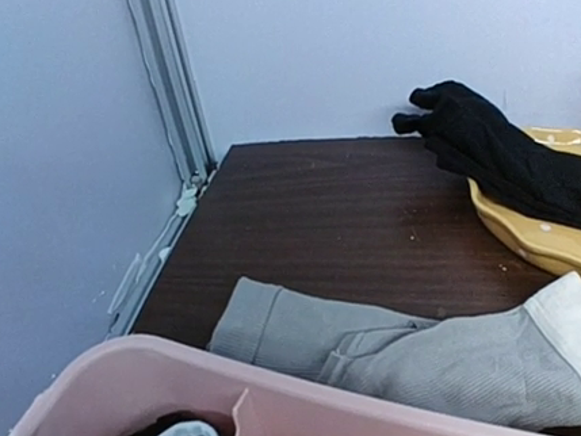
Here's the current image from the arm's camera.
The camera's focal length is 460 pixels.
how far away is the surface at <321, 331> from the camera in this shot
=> 22.9 cm, roughly.
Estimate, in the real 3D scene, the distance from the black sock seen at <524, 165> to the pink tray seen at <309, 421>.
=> That's roughly 25.7 cm.
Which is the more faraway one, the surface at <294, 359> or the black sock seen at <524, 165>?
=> I'd go with the black sock seen at <524, 165>.
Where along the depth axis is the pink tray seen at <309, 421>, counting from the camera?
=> I'd say 12.9 cm.
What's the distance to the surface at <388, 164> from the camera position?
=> Looks like 38.8 cm.
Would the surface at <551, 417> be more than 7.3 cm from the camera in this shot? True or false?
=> True
